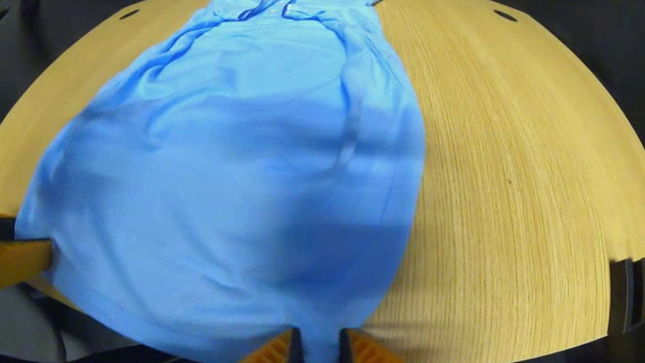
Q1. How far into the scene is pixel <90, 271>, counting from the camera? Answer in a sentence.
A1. Measured from the camera, pixel <90, 271> is 134 millimeters away.

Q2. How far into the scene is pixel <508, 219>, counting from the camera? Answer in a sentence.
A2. Measured from the camera, pixel <508, 219> is 157 millimeters away.

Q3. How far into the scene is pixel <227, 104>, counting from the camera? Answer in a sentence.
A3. Measured from the camera, pixel <227, 104> is 203 millimeters away.

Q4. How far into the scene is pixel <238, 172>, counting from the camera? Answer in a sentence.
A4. Measured from the camera, pixel <238, 172> is 171 millimeters away.

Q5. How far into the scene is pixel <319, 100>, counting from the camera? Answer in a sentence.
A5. Measured from the camera, pixel <319, 100> is 204 millimeters away.

